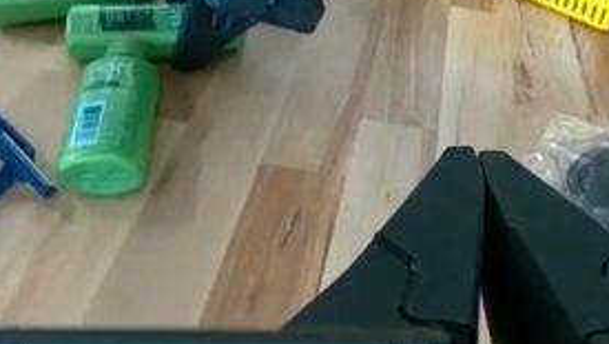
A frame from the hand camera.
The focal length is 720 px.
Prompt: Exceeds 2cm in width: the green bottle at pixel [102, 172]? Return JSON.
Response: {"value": true}

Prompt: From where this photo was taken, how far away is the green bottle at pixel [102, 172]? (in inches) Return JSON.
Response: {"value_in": 12.6}

